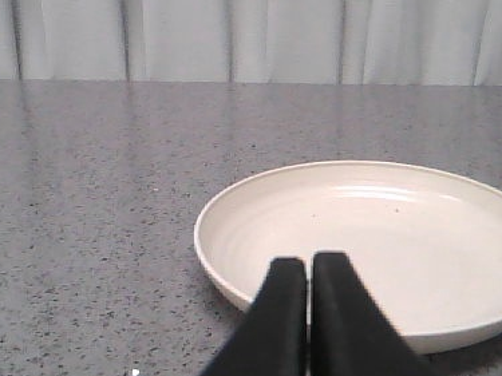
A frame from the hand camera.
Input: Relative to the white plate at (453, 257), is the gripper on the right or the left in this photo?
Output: left
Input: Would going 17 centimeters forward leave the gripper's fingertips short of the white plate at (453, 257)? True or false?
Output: true
